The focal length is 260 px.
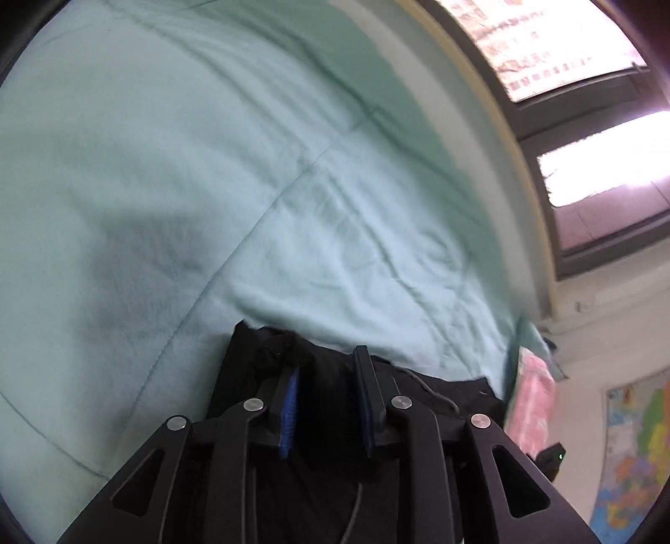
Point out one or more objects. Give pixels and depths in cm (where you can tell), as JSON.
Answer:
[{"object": "window", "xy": [565, 63]}, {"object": "coloured map", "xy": [632, 456]}, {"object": "pale green quilt", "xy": [210, 168], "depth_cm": 16.6}, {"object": "pink patterned cloth", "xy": [534, 402], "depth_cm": 50.3}, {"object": "black garment", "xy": [327, 377]}]

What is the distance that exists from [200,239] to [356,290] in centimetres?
15.5

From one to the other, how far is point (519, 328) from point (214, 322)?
2.676 ft

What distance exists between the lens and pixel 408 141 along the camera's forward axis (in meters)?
0.378

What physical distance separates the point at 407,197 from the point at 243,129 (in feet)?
0.882

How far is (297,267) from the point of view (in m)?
0.210

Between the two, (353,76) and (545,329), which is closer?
(353,76)

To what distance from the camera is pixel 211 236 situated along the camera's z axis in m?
0.161

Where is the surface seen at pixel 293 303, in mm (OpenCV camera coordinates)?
(-29, 14, 199)

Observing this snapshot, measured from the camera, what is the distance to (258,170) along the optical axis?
0.651 ft

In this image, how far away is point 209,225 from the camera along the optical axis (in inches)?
6.32

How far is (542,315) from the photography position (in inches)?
26.13

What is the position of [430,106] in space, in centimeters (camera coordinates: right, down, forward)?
(18.4, -32.9, 36.9)

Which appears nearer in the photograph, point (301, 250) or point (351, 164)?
point (301, 250)

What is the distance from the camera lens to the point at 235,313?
0.537 feet

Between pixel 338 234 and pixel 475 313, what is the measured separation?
38.1cm

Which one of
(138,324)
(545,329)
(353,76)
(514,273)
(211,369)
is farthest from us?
(545,329)

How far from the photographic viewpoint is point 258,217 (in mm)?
192
